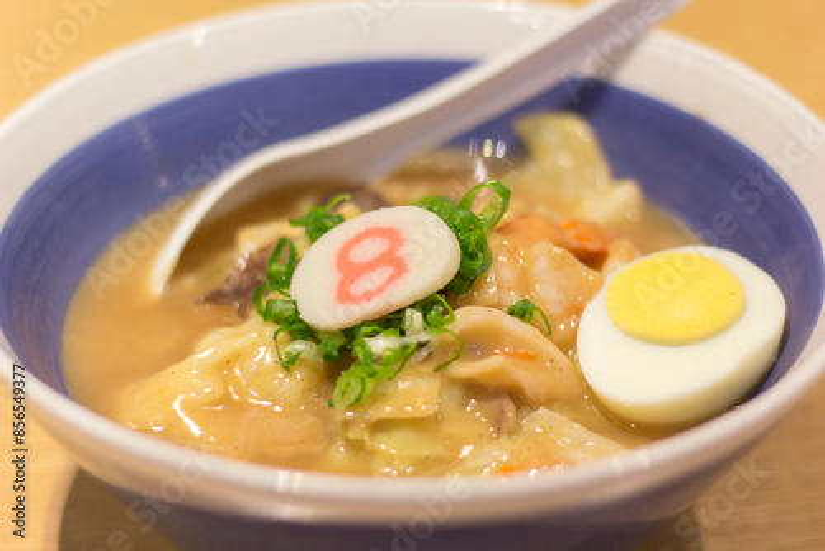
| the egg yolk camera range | 309 mm |
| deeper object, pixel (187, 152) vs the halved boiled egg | pixel (187, 152) |
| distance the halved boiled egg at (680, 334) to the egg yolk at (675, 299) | 11 mm |
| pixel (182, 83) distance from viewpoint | 380 mm |
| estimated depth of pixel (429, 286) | 298 mm |
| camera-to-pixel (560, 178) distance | 399 mm |
